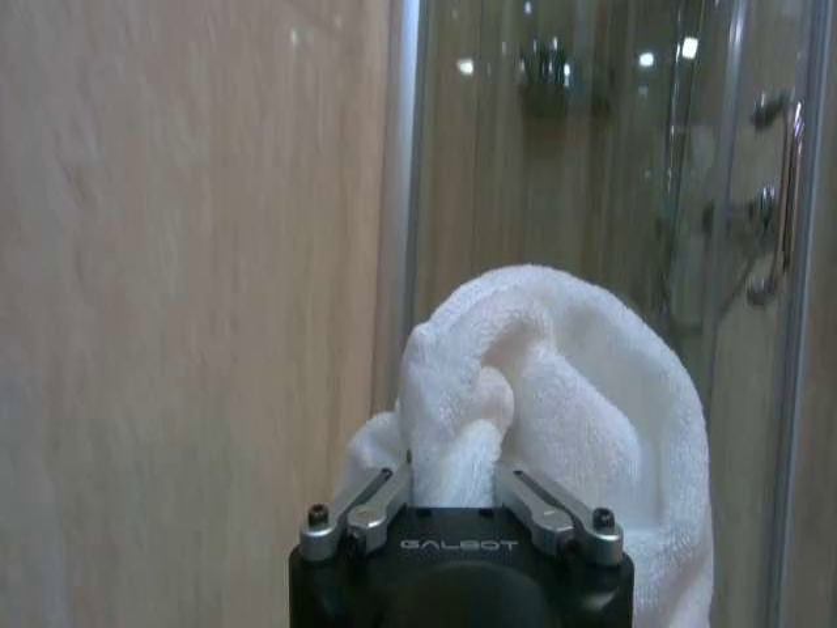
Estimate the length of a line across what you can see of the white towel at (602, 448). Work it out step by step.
Actual size ≈ 13.0 cm
Edges: (405, 349), (709, 502)
Apparent size = √((709 - 405)² + (502 - 349)²) = 340 px
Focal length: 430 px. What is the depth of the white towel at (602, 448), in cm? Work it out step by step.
Depth = focal length · actual size / apparent size = 430 · 13.0 / 340 = 16.4 cm
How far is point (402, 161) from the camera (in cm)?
54.7
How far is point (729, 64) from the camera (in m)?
0.417
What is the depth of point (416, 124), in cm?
54.9
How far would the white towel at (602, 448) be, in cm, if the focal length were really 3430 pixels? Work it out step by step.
Depth = focal length · actual size / apparent size = 3430 · 13.0 / 340 = 131.1 cm
